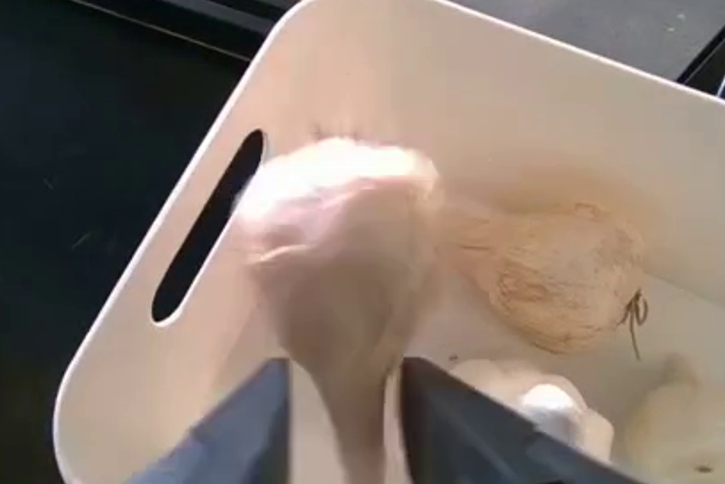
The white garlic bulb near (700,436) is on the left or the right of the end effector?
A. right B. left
A
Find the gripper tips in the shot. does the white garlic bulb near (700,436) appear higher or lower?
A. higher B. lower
B
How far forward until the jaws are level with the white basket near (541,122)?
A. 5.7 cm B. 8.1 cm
A
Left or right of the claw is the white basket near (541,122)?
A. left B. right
B
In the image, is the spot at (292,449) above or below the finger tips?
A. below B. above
A
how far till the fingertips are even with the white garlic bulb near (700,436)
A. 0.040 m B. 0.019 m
A
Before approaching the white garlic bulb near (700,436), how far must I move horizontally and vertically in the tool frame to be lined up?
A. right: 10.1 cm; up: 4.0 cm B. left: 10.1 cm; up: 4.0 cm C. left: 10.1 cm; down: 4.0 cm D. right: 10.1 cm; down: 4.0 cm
D
